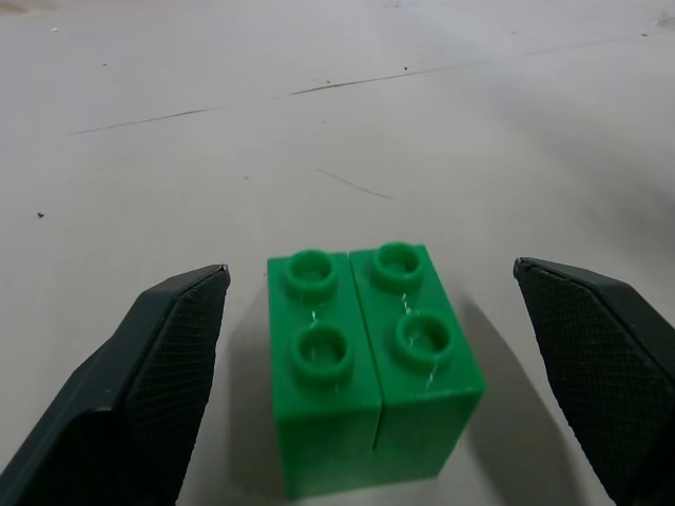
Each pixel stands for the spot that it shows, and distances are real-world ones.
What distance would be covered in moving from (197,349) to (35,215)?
4.46 inches

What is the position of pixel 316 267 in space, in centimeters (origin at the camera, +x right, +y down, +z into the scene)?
(-0.5, 0.3, 8.9)

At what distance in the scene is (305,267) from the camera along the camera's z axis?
0.088 meters

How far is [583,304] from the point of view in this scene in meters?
0.074

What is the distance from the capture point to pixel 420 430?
0.251 feet

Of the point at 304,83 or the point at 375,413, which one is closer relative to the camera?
the point at 375,413

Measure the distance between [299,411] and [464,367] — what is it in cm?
2.9

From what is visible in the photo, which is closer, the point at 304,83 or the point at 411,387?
the point at 411,387

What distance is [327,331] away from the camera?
74mm

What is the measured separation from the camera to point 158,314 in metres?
0.069

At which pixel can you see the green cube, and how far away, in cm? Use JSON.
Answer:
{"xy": [368, 364], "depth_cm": 7.3}

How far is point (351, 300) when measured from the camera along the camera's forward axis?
8.3 cm

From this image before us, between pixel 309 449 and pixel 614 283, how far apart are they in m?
0.063

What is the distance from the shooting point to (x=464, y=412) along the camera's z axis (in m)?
0.074

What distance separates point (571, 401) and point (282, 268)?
0.062 m

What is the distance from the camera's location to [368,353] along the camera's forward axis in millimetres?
75

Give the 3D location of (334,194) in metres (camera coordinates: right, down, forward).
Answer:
(-0.001, -0.023, 0.161)

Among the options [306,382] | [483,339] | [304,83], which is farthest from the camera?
[304,83]
